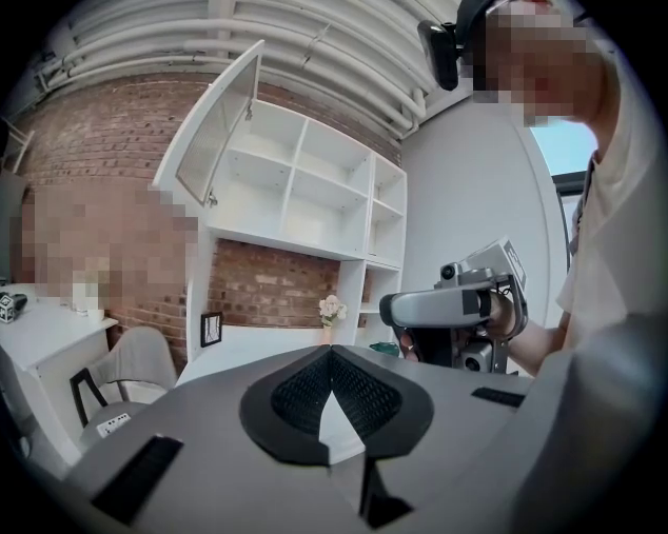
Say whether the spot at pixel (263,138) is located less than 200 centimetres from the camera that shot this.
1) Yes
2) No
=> 1)
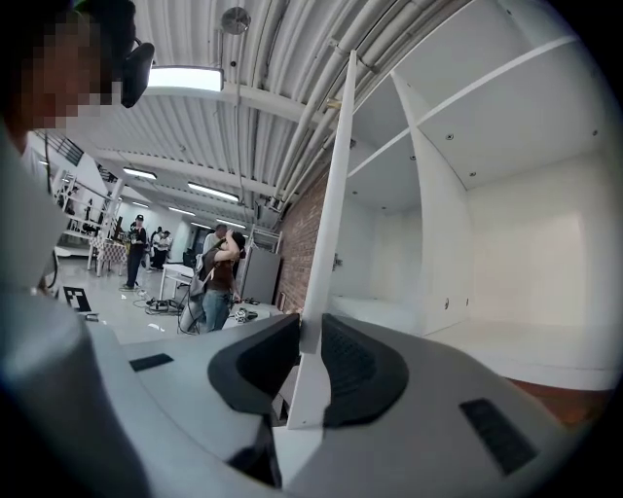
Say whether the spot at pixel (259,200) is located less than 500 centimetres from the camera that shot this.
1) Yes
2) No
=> 1)
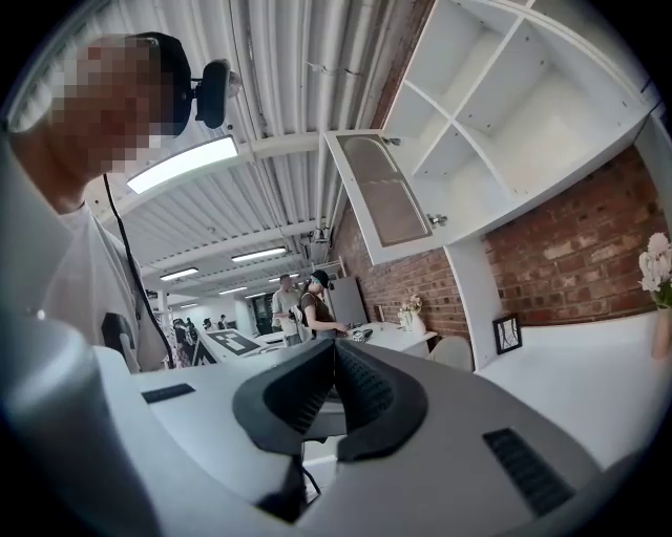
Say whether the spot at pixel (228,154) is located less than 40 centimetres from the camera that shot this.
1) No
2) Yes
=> 1)
